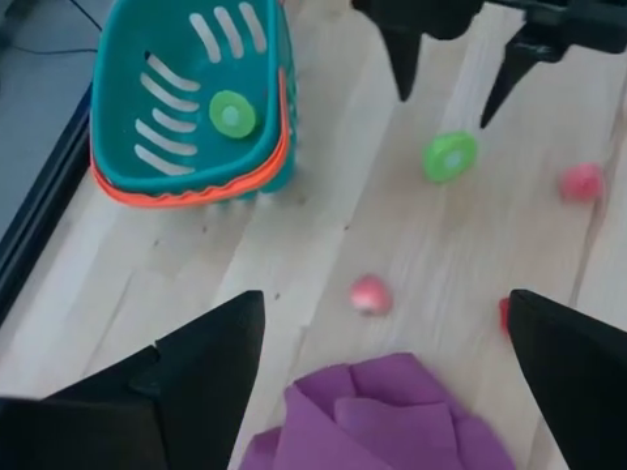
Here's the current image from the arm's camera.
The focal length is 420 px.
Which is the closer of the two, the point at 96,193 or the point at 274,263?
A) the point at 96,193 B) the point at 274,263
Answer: B
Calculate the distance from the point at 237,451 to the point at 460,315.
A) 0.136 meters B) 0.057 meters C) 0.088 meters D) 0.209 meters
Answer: D
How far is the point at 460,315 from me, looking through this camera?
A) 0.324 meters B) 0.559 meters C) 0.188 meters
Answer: A
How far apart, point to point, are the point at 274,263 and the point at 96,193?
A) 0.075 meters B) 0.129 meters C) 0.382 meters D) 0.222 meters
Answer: D
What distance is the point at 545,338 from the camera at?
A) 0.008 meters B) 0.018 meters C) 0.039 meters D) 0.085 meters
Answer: D
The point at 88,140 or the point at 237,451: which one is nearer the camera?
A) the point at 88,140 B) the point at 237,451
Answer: B
